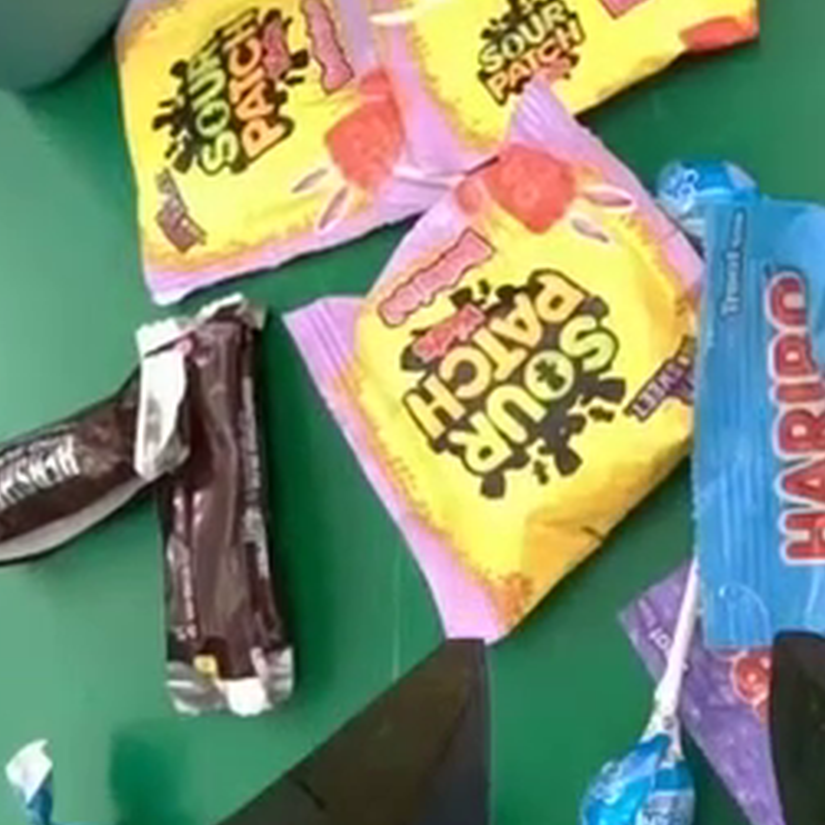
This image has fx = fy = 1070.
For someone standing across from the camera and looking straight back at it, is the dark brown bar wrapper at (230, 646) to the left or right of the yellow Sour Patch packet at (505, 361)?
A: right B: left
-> A
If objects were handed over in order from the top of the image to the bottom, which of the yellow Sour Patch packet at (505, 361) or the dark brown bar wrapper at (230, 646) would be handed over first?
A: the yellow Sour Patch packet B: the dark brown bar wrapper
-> A
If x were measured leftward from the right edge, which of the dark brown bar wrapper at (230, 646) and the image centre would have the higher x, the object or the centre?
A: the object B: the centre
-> A
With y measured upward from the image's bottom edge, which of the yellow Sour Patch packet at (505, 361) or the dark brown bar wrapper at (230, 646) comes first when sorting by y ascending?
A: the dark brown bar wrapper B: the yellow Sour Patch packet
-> A
